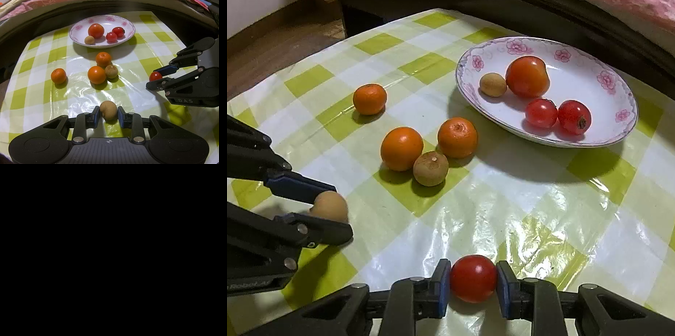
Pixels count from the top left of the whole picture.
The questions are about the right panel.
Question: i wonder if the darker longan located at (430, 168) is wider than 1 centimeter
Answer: yep

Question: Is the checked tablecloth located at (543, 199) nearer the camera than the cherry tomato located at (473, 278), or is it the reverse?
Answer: cherry tomato

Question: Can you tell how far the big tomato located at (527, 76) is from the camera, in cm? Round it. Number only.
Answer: 22

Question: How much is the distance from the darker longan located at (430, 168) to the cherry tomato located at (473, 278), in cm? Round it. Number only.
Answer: 9

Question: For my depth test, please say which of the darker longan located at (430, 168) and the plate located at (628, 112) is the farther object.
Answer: plate

